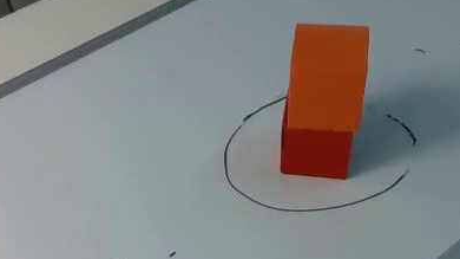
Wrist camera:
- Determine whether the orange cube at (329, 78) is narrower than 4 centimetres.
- No.
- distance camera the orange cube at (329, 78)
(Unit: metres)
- 0.476 metres or so.
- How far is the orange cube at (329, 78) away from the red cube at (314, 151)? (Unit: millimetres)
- ~60 millimetres
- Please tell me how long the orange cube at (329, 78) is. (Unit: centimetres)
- It comes to about 10.8 centimetres.
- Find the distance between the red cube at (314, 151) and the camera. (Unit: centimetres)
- Around 51.8 centimetres.
